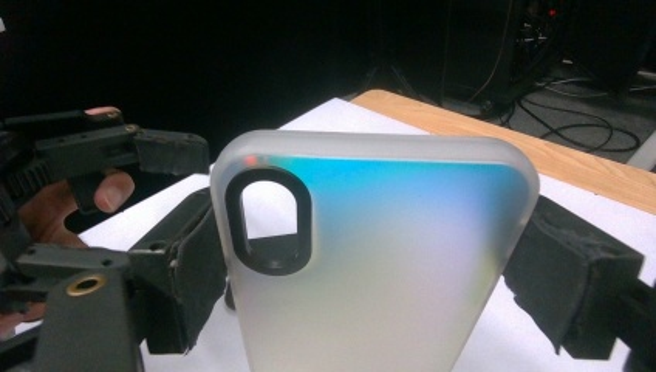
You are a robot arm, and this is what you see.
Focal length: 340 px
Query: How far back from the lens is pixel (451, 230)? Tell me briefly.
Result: It's about 72mm away.
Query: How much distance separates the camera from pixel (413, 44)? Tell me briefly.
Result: 1426mm from the camera.
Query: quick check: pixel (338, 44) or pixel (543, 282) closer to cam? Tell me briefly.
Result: I'd say pixel (543, 282).
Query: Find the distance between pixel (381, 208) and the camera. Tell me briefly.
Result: The camera is 69mm from pixel (381, 208).
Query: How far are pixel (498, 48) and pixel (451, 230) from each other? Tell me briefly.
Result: It comes to 1498mm.
